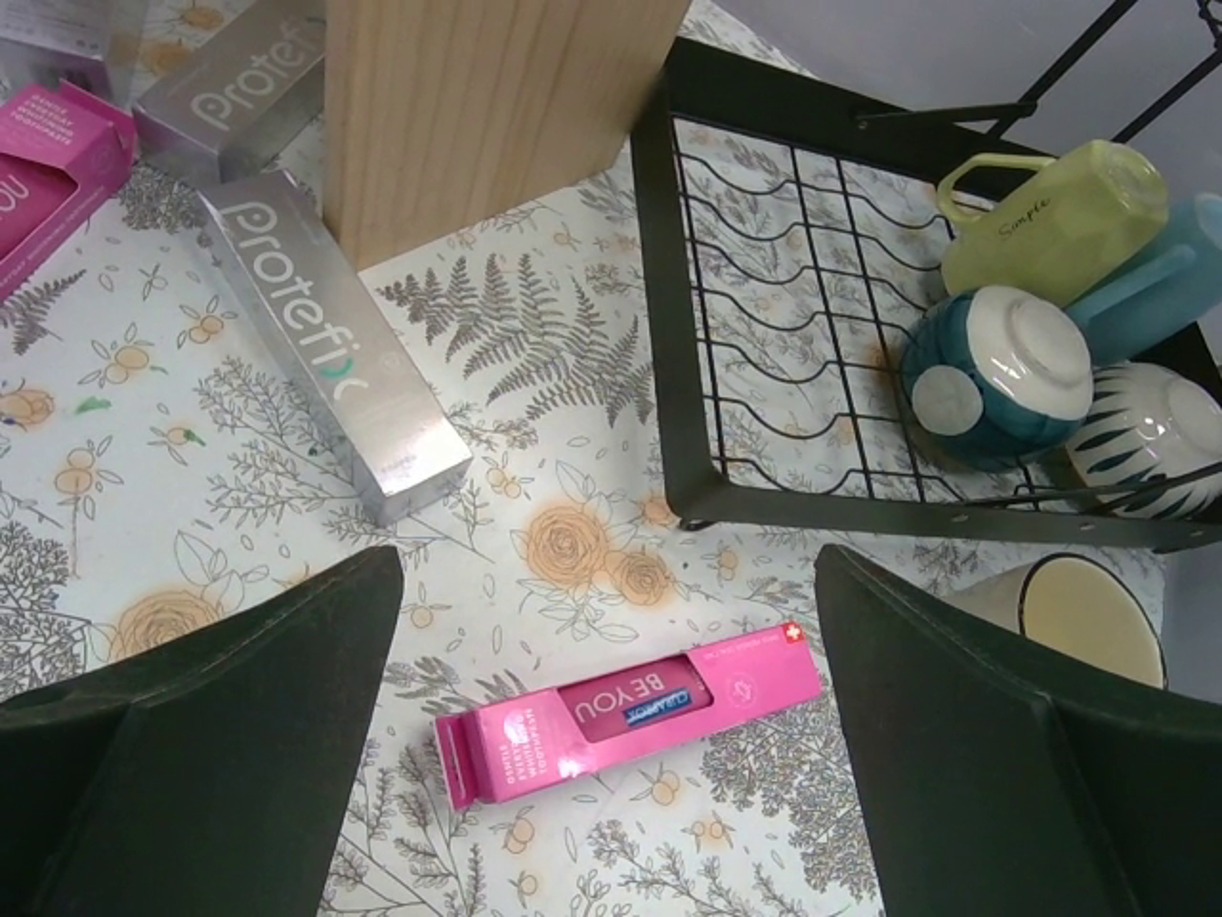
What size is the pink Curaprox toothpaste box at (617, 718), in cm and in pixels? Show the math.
Real span ≈ 17.1 cm
Edges: (444, 767), (814, 664)
Span in pixels = √((814 − 444)² + (767 − 664)²) = 384 px
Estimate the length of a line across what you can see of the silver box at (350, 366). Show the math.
Real span ≈ 17.1 cm
Edges: (239, 182), (431, 501)
Span in pixels = √((431 − 239)² + (501 − 182)²) = 372 px
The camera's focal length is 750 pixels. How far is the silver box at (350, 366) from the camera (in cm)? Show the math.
Distance from the camera = focal length × real span / span in pixels = 750 × 17.1 / 372 = 34.5 cm
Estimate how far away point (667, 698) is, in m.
0.32
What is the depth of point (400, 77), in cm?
29.1
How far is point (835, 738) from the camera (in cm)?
37.7
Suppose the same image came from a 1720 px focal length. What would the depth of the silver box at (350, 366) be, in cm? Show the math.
Distance from the camera = focal length × real span / span in pixels = 1720 × 17.1 / 372 = 79.1 cm
